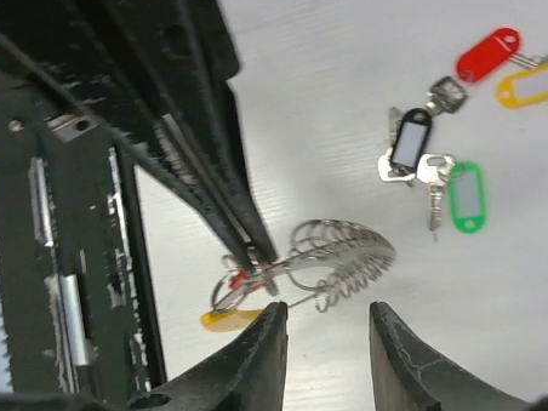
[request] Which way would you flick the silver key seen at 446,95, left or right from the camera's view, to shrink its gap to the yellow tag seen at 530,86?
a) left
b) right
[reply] b)
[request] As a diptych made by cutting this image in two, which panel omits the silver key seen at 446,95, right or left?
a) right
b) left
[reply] b)
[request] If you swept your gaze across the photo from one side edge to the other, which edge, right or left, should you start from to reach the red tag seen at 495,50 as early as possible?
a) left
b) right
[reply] b)
